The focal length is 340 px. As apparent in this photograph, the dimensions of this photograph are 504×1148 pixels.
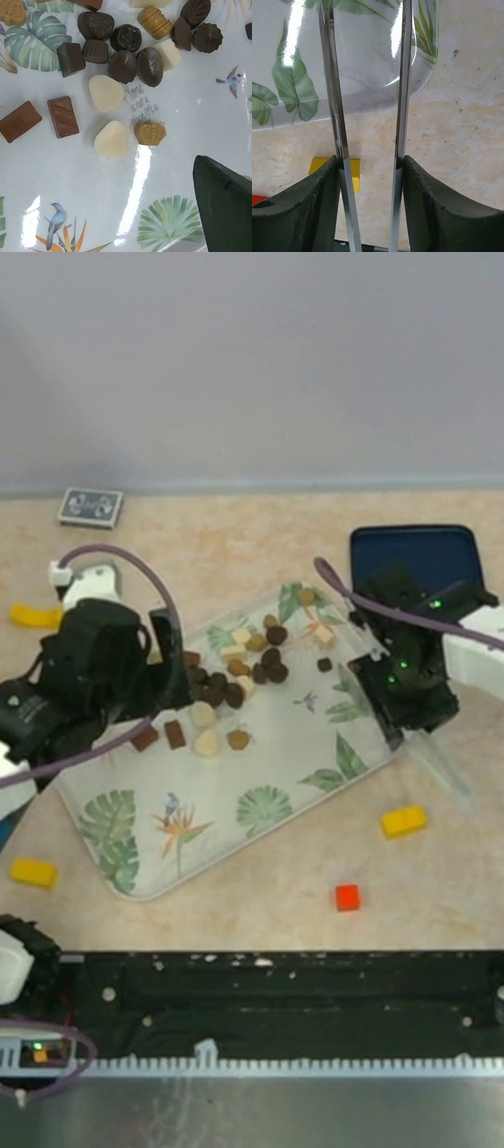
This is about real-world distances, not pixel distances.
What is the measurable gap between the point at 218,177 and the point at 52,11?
0.240 m

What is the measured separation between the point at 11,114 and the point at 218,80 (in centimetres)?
21.2

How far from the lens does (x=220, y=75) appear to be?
14.08 inches

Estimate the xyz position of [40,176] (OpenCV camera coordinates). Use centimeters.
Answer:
(-7.9, 4.6, 30.3)

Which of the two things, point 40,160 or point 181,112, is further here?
point 181,112

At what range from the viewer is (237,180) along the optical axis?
4.50 inches

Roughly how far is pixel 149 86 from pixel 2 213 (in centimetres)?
18.1

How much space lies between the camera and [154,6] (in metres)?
0.325

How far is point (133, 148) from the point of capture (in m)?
0.330

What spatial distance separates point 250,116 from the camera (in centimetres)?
37.1

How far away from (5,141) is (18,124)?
25 mm

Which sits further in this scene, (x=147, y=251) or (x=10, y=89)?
(x=147, y=251)

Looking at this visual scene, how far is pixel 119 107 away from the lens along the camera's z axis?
1.062 ft

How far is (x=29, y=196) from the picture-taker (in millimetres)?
301

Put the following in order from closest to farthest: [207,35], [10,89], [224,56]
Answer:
[10,89] < [207,35] < [224,56]

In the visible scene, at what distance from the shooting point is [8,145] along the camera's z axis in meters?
0.293

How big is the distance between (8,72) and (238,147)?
0.808 ft

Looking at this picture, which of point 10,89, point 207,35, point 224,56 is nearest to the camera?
point 10,89

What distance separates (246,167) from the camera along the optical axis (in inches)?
14.68

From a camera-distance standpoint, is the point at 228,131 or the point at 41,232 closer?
the point at 41,232

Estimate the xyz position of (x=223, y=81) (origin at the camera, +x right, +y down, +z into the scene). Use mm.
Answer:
(100, -46, 359)

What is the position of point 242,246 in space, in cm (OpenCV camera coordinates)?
(3.4, 3.6, 10.3)

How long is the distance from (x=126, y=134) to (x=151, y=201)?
0.078 m
